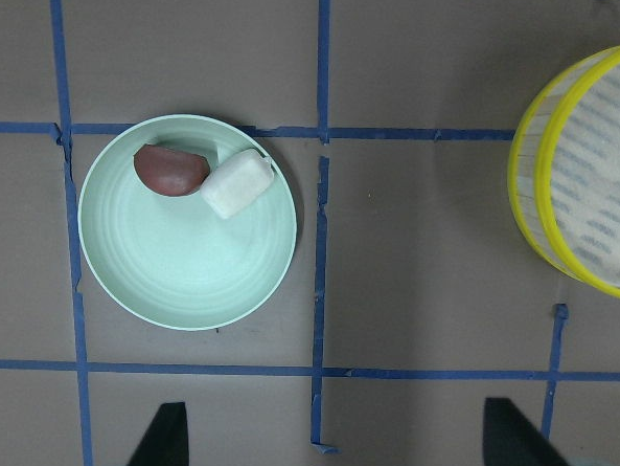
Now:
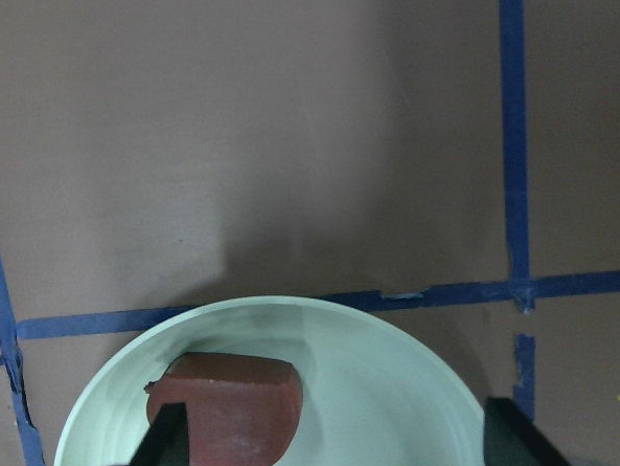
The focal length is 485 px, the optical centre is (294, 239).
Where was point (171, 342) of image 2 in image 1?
[150, 138]
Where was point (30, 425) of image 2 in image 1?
[71, 181]
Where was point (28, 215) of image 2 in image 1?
[85, 69]
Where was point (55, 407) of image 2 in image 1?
[86, 173]
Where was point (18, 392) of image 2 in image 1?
[67, 161]
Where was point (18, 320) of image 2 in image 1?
[72, 123]
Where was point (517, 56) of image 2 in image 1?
[325, 16]
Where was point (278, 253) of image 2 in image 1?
[206, 102]
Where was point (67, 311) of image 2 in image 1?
[98, 121]
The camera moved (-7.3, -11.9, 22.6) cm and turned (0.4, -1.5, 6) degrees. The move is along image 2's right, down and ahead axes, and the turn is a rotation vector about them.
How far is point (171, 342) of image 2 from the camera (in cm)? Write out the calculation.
Match in image 1: (150, 138)
Lens distortion: small
Without the rotation = (150, 138) rotated by (-0.4, 1.5, -6) degrees = (154, 157)
Parallax in y = 157 − 342 = -185 px
Pixels from centre = 157 − 239 = -82 px
Depth = (focal length × move down − pixels from centre × move ahead) ÷ parallax = (485 × (-11.9) − (-82) × 22.6) ÷ (-185) = (-5771.5 − (-1853.2)) ÷ (-185) = -3918.3 ÷ (-185) = 21.2 cm
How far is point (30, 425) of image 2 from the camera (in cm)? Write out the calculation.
Match in image 1: (71, 181)
Lens distortion: small
Without the rotation = (71, 181) rotated by (-0.4, 1.5, -6) degrees = (82, 208)
Parallax in y = 208 − 425 = -217 px
Pixels from centre = 208 − 239 = -31 px
Depth = (focal length × move down − pixels from centre × move ahead) ÷ parallax = (485 × (-11.9) − (-31) × 22.6) ÷ (-217) = (-5771.5 − (-700.6)) ÷ (-217) = -5070.9 ÷ (-217) = 23.4 cm
